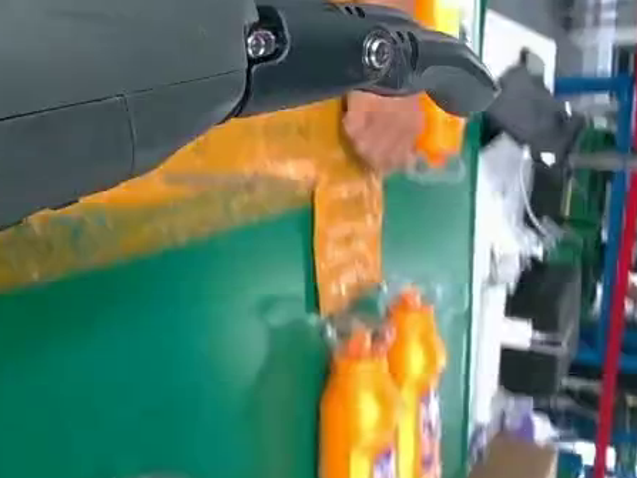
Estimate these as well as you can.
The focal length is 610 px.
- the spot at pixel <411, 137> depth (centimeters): 59
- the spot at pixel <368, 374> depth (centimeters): 54
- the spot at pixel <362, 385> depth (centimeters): 54
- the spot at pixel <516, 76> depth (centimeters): 97
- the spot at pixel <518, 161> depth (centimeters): 109
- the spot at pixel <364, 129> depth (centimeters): 56
